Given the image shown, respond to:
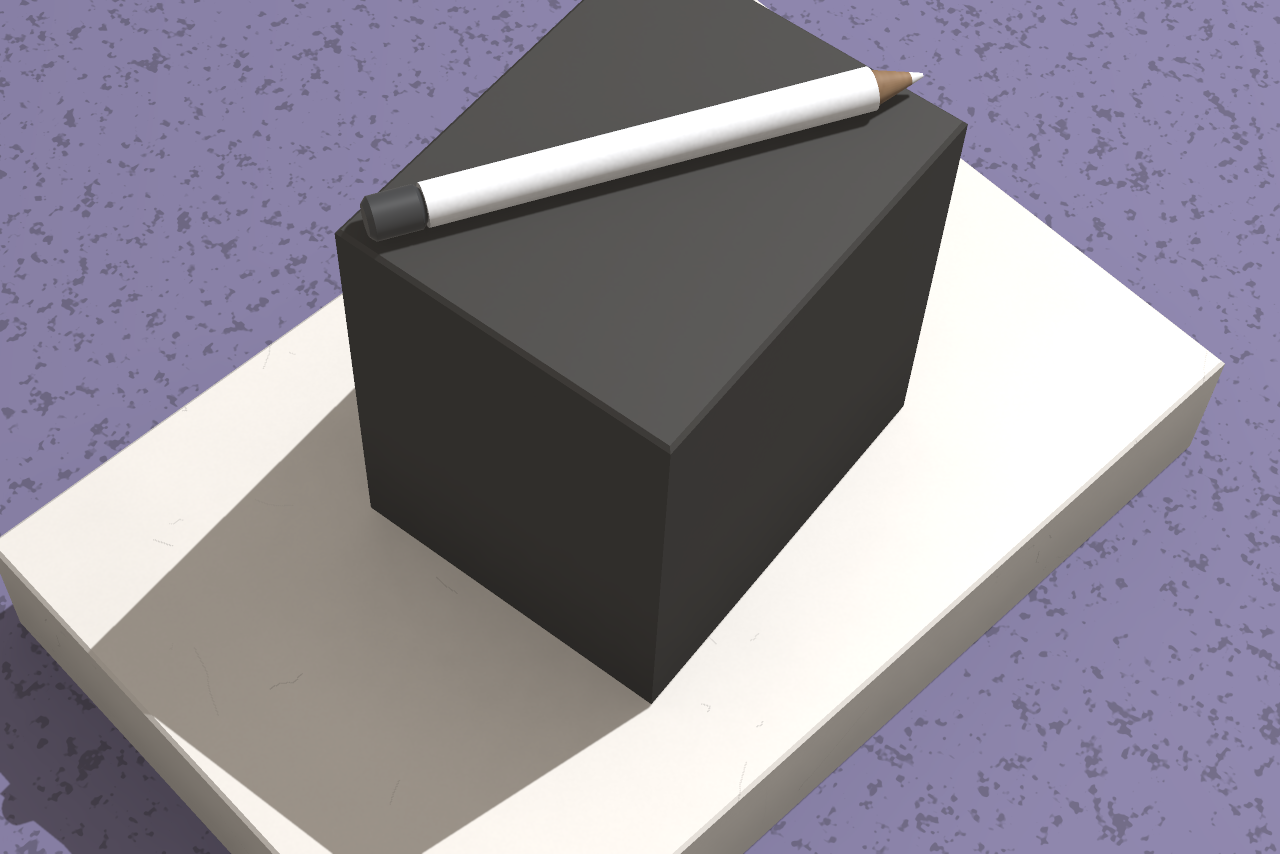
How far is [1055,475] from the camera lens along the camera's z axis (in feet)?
1.55

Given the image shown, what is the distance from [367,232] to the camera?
384mm

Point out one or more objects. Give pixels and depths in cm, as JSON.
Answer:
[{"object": "pen", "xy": [628, 151], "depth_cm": 38.9}]

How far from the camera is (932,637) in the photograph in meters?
0.46

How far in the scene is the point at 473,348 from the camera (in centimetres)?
38.4

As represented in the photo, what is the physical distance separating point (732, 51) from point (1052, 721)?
0.525 ft

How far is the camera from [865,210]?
0.39 m

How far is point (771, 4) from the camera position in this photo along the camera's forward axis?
58.5 cm

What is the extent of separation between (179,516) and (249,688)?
0.135 ft

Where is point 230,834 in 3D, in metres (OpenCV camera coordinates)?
(-0.078, 0.078, 0.446)

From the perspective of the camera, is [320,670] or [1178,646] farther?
[1178,646]

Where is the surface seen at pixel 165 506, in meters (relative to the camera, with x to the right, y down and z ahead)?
(-0.094, 0.016, 0.463)

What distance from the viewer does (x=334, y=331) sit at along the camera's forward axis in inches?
19.15

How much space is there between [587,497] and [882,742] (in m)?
0.11

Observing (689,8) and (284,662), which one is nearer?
(689,8)

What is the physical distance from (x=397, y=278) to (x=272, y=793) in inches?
4.19

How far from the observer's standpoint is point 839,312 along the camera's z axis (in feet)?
1.32
